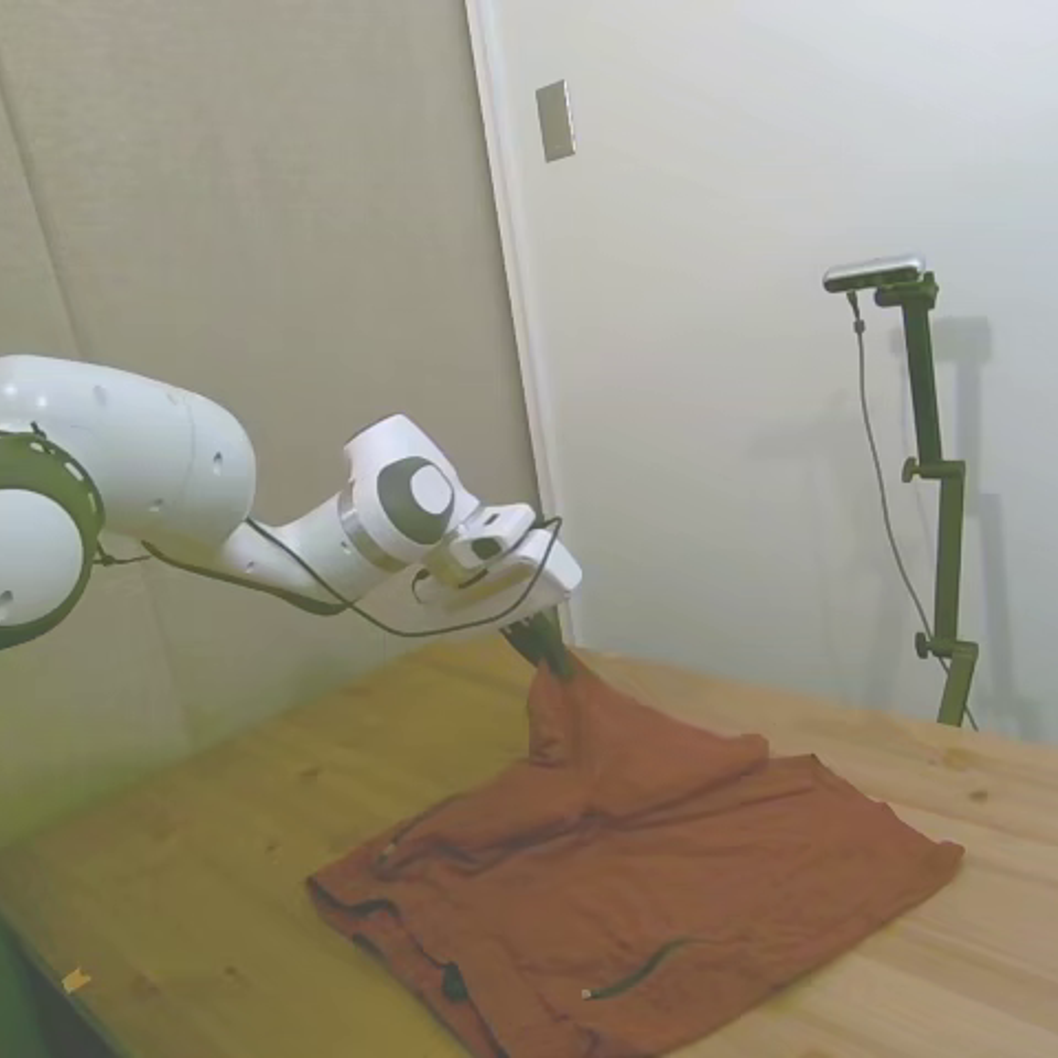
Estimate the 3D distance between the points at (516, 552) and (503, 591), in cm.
6.8
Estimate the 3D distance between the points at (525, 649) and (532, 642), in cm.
1.5
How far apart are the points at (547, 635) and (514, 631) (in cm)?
3.7
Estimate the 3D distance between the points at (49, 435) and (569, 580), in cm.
49.7
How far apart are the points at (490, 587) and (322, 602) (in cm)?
17.9
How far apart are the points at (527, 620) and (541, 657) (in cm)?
5.3
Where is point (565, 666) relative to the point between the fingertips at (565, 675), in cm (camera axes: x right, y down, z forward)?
0.0, -1.1, -0.8
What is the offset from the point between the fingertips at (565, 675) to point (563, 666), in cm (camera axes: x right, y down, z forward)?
-0.2, -1.2, -1.1
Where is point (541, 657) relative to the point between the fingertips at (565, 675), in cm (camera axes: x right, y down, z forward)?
-2.7, -2.3, -1.8
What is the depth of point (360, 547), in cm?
80.1
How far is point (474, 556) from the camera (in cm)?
89.1
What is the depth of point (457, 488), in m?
0.908
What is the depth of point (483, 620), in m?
0.963
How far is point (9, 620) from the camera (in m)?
0.438
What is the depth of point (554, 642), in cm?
97.4
